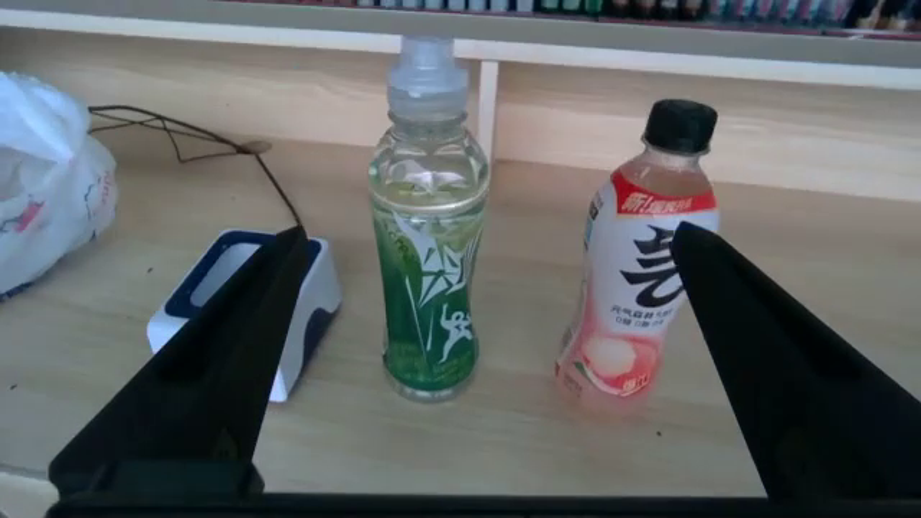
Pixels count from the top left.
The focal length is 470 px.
The width across the bottle @ (429, 167) works out to 2 inches.
The bag @ (59, 193) lies at a distance from the bottle @ (429, 167) of about 15 inches.
From the lens, the bag is about 16 inches away.
